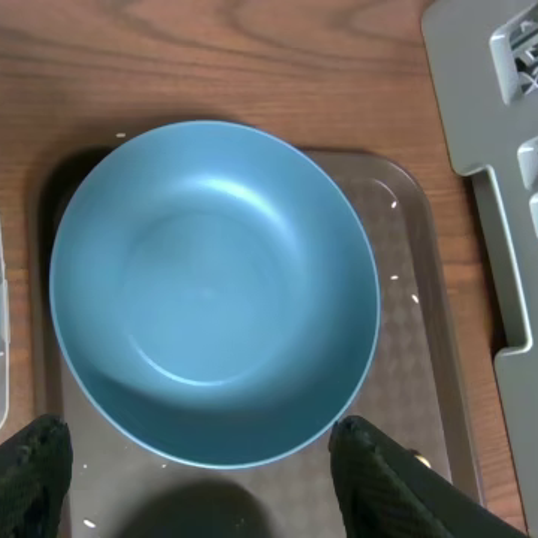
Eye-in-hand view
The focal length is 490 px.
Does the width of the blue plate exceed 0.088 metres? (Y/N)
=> Y
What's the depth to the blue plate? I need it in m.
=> ~0.329 metres
